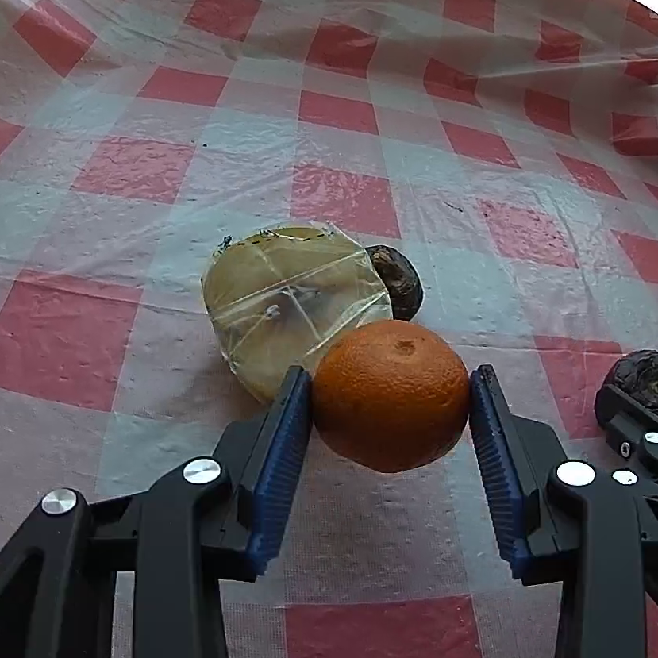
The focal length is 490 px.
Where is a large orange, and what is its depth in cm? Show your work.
Position in the image: (389, 386)
Edges: (321, 363), (463, 428)
Span in pixels = sqrt((463 - 321)^2 + (428 - 363)^2) = 156 px
True span: about 3.8 cm
Distance from the camera = focal length * true span / span in pixels = 490 * 3.8 / 156 = 11.9 cm
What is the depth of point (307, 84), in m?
0.36
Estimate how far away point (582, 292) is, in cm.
26.2
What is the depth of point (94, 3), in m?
0.29
